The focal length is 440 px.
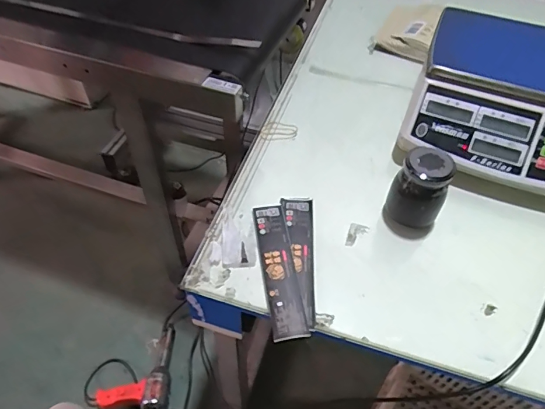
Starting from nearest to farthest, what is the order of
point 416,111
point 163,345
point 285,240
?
point 285,240
point 416,111
point 163,345

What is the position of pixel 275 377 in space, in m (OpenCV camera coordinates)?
(0.006, 0.411, 1.031)

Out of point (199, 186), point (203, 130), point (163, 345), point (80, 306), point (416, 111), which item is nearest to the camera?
point (416, 111)

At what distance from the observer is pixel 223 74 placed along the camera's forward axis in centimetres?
65.8

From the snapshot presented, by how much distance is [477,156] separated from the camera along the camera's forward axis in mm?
600

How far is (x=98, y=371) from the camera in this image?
1.02m

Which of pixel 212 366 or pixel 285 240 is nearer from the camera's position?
pixel 285 240

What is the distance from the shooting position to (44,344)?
1131 mm

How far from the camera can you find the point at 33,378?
1091 mm

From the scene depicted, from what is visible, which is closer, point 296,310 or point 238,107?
point 296,310

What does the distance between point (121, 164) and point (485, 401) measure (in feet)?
3.83

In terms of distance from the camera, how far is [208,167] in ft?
4.65

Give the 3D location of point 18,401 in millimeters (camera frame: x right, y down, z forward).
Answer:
(-622, 483, 1062)

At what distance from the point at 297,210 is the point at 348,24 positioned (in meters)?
0.53

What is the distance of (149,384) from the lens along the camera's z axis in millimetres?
956

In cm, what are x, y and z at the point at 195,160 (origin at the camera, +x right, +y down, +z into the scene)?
(-29.7, -17.1, 167.9)

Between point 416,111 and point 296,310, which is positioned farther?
point 416,111

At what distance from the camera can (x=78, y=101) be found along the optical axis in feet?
5.45

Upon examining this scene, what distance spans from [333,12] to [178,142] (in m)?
0.77

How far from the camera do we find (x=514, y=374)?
45.7cm

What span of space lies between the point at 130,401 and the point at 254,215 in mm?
637

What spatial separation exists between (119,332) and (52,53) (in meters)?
0.72

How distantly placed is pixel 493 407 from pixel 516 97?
68.7 centimetres
